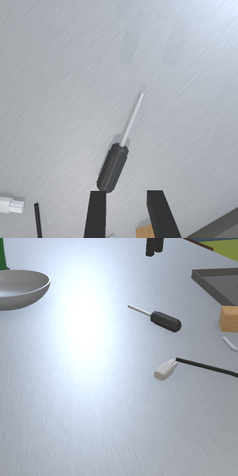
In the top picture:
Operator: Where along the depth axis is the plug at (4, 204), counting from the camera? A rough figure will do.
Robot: 27 centimetres
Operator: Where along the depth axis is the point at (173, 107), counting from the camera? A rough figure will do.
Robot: 25 centimetres
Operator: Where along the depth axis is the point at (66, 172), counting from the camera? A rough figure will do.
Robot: 27 centimetres
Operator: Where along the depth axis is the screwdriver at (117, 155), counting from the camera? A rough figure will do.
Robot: 24 centimetres
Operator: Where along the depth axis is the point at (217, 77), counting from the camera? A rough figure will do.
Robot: 24 centimetres
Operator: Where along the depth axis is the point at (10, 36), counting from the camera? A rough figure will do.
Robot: 23 centimetres
